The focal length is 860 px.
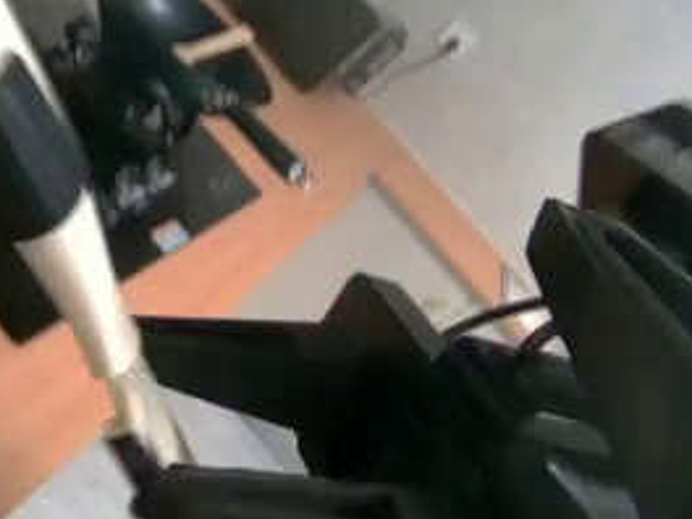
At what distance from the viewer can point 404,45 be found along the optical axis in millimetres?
2050

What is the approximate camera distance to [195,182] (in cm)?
110.5

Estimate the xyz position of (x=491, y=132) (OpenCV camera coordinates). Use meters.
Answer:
(0.317, -0.290, 2.055)

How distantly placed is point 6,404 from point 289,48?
1.34 metres

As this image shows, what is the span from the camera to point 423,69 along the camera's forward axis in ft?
6.74

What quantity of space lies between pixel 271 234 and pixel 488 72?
38.77 inches

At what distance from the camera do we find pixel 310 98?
179.7cm

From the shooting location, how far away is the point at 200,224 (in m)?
1.05

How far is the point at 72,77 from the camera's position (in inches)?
37.46

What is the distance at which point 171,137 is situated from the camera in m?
1.02

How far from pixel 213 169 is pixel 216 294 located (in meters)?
0.27

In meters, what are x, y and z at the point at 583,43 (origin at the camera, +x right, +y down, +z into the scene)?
(0.493, -0.466, 1.980)

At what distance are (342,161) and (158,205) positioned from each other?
0.75 meters

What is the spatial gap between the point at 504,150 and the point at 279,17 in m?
0.61

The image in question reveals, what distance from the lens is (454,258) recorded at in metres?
1.90

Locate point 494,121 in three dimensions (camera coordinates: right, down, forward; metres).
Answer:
(0.322, -0.313, 2.051)

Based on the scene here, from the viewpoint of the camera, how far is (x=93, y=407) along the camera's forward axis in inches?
26.70
